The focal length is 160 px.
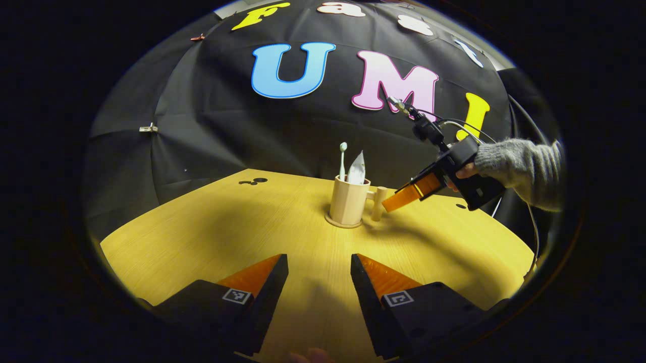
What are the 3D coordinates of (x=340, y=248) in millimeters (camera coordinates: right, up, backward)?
(33, -125, -263)

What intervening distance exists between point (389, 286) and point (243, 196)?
1.409ft

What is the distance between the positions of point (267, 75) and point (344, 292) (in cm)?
72.1

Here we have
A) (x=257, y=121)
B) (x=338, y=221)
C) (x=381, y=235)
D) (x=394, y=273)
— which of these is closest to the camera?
(x=394, y=273)

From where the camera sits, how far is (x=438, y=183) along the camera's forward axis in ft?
0.712

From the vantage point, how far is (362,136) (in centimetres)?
55.8

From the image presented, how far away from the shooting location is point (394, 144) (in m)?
0.556

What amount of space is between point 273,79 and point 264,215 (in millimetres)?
536

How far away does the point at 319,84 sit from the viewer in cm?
46.7

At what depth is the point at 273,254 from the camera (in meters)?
0.224

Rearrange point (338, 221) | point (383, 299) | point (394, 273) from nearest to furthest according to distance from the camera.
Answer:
point (383, 299), point (394, 273), point (338, 221)

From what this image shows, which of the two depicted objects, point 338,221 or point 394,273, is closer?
point 394,273

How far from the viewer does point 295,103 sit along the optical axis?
51.2 cm

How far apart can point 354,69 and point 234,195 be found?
625 mm

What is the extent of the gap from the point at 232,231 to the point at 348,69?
0.656 metres

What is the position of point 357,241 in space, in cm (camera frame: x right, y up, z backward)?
(6.7, -12.1, -28.8)

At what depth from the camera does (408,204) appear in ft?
1.621

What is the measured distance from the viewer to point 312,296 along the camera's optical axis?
0.156 meters

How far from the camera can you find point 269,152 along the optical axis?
62.6 cm

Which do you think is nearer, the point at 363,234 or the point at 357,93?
the point at 363,234

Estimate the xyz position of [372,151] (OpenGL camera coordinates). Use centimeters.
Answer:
(19.2, 14.8, -58.3)

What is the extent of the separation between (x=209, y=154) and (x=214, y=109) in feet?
0.746

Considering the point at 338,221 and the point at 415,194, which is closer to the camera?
the point at 415,194
